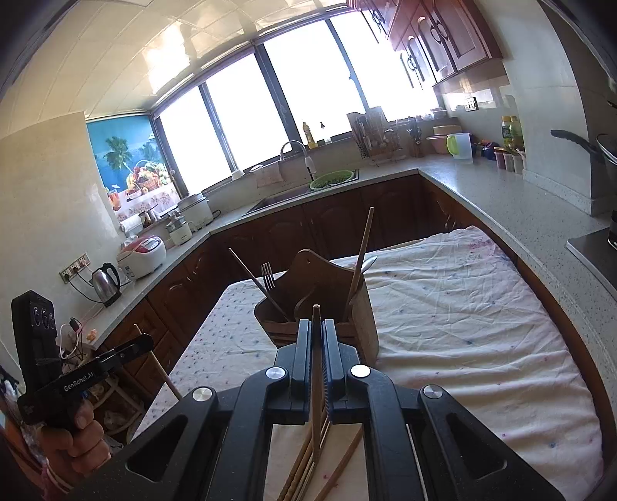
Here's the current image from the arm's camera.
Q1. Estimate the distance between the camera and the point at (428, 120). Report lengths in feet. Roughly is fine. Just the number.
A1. 4

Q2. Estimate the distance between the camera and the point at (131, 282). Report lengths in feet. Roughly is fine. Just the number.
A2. 4

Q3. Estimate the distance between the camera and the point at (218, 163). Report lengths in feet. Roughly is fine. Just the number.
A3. 7

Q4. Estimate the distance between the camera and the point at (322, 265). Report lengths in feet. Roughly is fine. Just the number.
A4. 1

